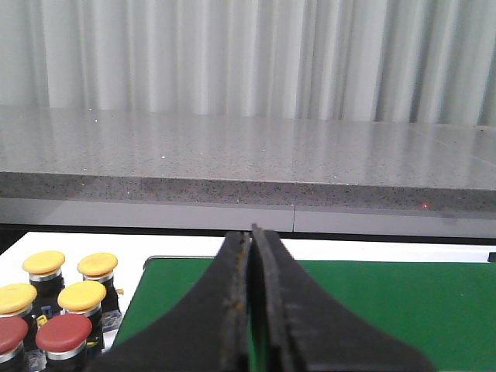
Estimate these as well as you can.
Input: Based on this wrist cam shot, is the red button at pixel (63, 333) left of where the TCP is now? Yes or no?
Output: Yes
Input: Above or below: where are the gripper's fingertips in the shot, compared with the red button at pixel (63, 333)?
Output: Above
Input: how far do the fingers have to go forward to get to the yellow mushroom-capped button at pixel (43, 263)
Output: 227 millimetres
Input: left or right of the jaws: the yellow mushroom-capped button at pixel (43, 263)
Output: Left
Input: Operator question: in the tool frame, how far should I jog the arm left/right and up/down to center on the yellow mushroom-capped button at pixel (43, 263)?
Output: 196 millimetres left, 145 millimetres down
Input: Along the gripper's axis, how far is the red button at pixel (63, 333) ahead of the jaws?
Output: 129 millimetres
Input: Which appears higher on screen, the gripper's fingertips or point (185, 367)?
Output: The gripper's fingertips
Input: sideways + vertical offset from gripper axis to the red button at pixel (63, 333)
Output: 134 millimetres left, 141 millimetres down
